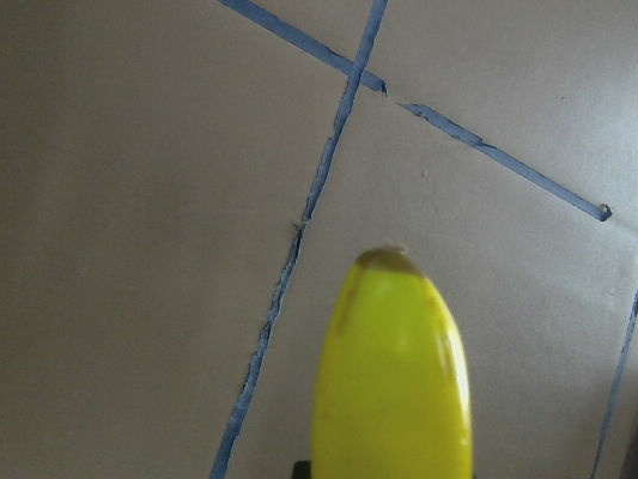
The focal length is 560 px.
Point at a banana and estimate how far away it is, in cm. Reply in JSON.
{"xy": [393, 404], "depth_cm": 12.5}
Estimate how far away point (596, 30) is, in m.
0.505
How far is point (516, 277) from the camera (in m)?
0.467
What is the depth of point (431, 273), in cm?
41.6
